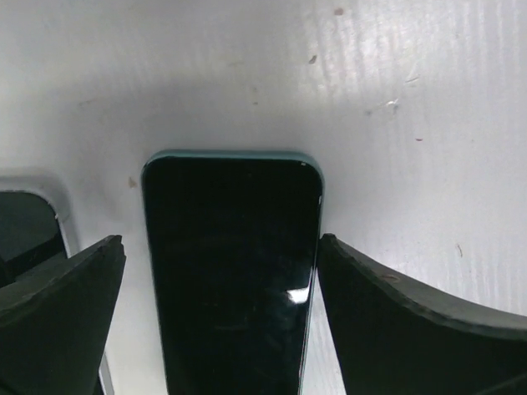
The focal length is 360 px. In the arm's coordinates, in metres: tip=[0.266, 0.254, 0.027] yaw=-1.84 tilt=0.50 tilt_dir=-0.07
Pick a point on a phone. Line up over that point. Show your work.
Phone: pixel (233, 202)
Going straight down, the gripper lands at: (224, 230)
Offset right in the image: about 0.005 m
Offset up in the image: about 0.014 m
Image right, in the arm's axes = (cos(yaw), sin(yaw)) = (cos(-1.84), sin(-1.84)) = (-0.266, -0.964)
Image up, in the arm's axes = (-sin(yaw), cos(yaw)) = (0.964, -0.266)
Move = offset right * image right + offset up * image up = 0.005 * (-0.266, -0.964) + 0.014 * (0.964, -0.266) = (0.012, -0.009) m
Goal = tip + move = (0.266, 0.254) + (0.012, -0.009) = (0.278, 0.245) m
Distance to move = sqrt(0.012^2 + (-0.009)^2) = 0.015 m
Lined up already (within 0.02 m)? 0.015 < 0.02, so yes
